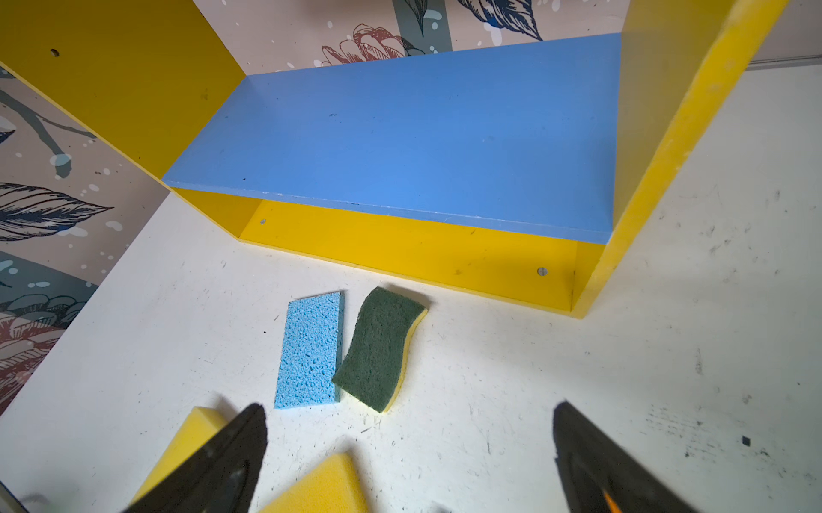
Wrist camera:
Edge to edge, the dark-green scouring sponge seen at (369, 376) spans seven centimetres.
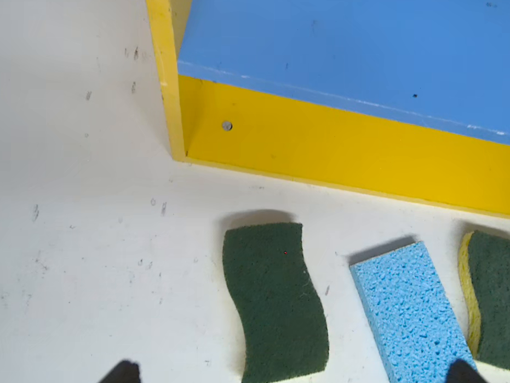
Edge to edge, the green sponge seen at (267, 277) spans seven centimetres.
